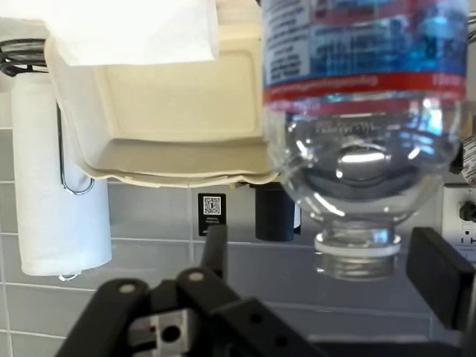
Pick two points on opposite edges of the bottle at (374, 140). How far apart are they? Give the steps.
Real size ≈ 6.0 cm
Endpoints: (267, 140), (459, 140)
Size in the image = 459 − 267 = 192 px
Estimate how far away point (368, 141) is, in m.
0.115
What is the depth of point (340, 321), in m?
0.664
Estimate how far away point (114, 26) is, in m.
0.322
